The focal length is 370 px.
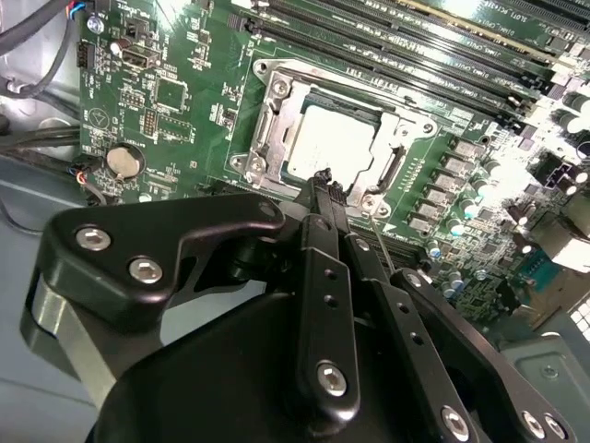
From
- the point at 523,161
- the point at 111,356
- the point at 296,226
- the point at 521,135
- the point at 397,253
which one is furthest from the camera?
the point at 397,253

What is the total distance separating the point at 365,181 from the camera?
0.688 ft

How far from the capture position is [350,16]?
0.560 feet

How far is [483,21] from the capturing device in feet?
0.55

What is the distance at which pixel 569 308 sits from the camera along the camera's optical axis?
0.691 feet

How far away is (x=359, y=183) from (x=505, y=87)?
8.7cm

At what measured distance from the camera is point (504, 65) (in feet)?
0.57

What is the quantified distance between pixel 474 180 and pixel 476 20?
84mm

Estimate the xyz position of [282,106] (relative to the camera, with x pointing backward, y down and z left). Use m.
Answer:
(-0.192, -0.059, 0.006)

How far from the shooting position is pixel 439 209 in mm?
223

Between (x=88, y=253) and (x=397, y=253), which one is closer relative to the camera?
(x=88, y=253)

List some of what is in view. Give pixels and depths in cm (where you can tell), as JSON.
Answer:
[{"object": "thin metal rod", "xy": [382, 242]}, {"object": "cpu cover", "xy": [274, 129], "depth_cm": 19.9}]

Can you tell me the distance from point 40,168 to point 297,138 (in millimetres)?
187

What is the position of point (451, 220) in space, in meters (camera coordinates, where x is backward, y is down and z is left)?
(-0.225, 0.000, -0.097)

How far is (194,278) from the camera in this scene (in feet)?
0.32

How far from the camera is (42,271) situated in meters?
0.07

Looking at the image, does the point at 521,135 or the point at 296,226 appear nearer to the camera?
the point at 296,226
